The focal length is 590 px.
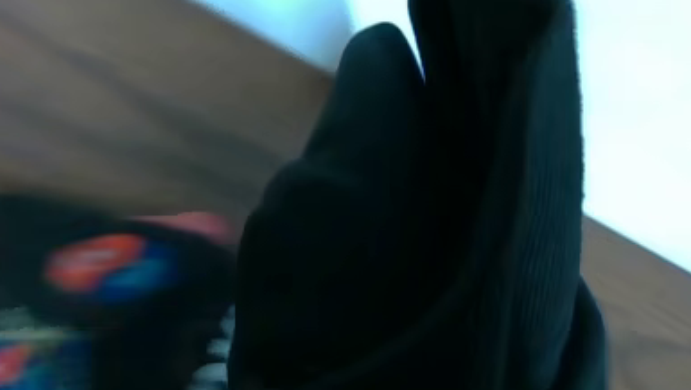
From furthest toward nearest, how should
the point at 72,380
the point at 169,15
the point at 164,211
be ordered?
the point at 169,15 > the point at 164,211 > the point at 72,380

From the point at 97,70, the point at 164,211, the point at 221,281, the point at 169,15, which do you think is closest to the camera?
the point at 221,281

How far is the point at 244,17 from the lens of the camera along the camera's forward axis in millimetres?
389

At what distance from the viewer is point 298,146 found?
14.51 inches

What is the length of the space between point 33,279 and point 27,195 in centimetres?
4.9

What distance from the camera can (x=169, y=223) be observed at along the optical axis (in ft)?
1.01

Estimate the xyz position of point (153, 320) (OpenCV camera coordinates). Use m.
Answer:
(-0.087, 0.057, 0.277)

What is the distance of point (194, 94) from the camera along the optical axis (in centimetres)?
35.8

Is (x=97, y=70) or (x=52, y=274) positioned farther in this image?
(x=97, y=70)

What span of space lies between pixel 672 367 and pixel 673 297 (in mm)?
61

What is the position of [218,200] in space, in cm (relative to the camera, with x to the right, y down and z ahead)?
(-6.9, 0.3, 33.3)

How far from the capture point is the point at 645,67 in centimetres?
31.8

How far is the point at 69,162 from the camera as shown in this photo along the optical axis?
1.022 feet

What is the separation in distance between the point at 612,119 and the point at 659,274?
165 millimetres

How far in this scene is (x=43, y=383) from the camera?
25.2cm

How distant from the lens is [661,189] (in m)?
0.39

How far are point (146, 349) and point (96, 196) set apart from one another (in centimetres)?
8.6

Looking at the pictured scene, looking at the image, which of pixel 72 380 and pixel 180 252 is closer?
pixel 72 380

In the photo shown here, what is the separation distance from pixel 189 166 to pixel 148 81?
58mm

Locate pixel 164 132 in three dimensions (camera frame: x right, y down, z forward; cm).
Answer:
(-10.0, -3.5, 34.0)

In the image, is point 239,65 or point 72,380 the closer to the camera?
point 72,380

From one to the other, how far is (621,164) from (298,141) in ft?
0.72

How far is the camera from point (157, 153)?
1.090ft
